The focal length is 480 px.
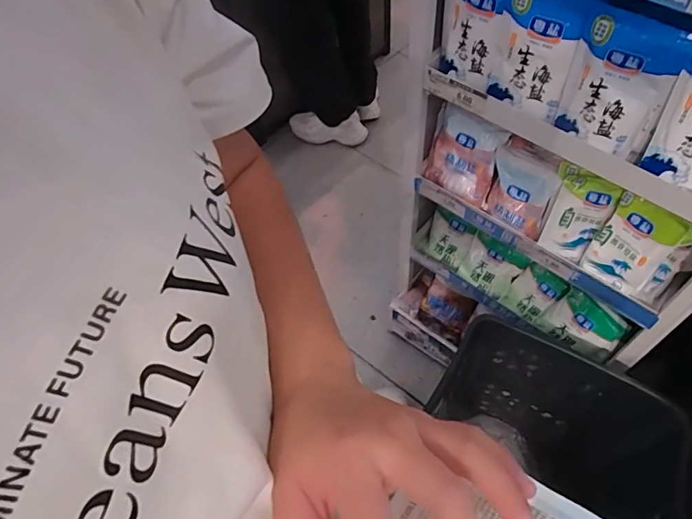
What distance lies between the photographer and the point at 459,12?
0.583 metres

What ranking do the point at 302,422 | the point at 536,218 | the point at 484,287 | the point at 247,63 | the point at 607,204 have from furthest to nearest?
the point at 484,287 > the point at 536,218 > the point at 607,204 > the point at 247,63 > the point at 302,422

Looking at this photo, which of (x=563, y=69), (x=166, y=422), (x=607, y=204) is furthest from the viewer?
(x=607, y=204)

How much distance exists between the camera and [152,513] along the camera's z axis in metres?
0.195

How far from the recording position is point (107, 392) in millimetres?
182

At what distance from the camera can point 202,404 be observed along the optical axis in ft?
0.678

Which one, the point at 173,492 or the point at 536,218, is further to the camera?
the point at 536,218

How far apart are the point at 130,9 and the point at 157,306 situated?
12.3 cm

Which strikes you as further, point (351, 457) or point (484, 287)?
point (484, 287)

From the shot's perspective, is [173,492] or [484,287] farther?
[484,287]

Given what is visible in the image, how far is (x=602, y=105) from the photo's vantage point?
1.732 feet

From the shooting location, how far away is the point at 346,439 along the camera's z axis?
0.220 meters

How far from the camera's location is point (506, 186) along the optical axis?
76.1cm

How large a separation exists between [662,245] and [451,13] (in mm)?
442

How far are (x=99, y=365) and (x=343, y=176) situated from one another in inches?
60.60

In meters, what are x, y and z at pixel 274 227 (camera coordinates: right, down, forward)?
(-0.049, -0.025, 0.358)

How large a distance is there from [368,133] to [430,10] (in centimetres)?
112.0

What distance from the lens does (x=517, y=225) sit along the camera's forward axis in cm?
76.8

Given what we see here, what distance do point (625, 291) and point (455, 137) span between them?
36.8cm

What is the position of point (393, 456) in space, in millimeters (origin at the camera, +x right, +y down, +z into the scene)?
(22, 83, 213)

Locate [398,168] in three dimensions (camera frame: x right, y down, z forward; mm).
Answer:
(194, -325, 1664)

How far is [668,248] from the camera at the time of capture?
62.5cm

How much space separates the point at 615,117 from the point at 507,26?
17.5 cm
